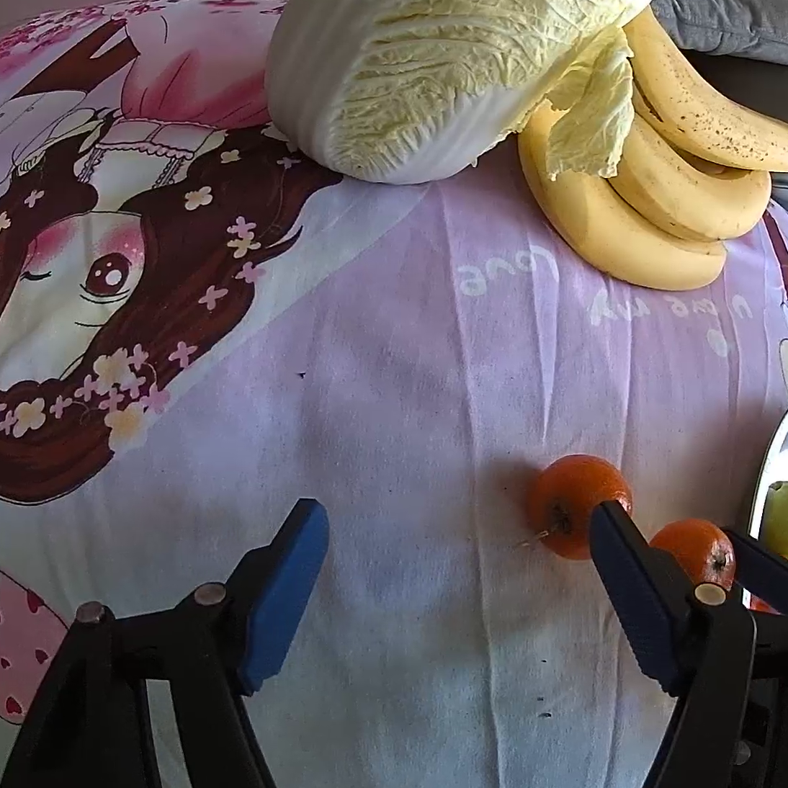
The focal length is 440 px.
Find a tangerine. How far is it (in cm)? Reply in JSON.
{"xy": [563, 495], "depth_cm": 14.0}
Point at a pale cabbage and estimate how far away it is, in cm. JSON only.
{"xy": [435, 18], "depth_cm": 9.1}
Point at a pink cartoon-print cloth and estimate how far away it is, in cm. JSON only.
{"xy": [167, 343], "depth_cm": 13.1}
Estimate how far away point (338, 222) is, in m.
0.168
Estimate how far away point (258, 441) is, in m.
0.133
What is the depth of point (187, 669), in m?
0.051
